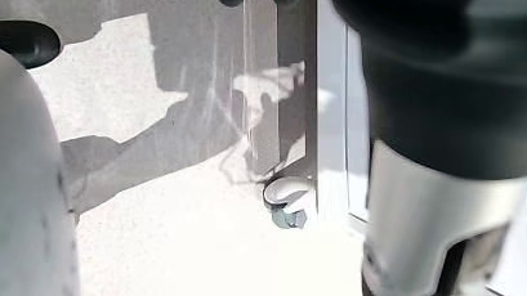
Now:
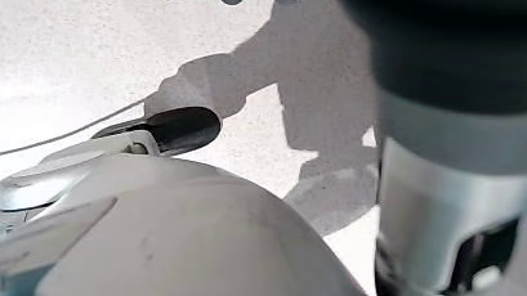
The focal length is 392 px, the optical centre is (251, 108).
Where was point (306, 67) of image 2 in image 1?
out of view
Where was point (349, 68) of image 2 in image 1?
[210, 8]
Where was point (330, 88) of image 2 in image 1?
[189, 25]
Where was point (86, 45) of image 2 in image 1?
out of view
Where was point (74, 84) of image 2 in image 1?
out of view
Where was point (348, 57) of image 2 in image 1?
out of view
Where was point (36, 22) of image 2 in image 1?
out of view
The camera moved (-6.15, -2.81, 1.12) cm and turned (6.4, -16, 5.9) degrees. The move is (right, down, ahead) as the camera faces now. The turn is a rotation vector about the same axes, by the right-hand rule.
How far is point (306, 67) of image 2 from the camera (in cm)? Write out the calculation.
In image 1: out of view, so can't triangulate
Depth ≈ 66.9 cm
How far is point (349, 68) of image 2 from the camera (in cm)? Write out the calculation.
In image 1: (210, 8)
Lens distortion: small
Without the rotation = (210, 8) rotated by (-6.4, 16, -5.9) degrees = (312, 52)
Parallax in x = 312 - 349 = -37 px
Pixels from centre = 312 - 251 = 61 px
Depth = (focal length × move right - pixels from centre × move ahead) / parallax = (392 × (-6.15) - 61 × 1.12) / (-37) = (-2410.8 - 68.32) / (-37) = -2479.12 / (-37) = 67.0 cm
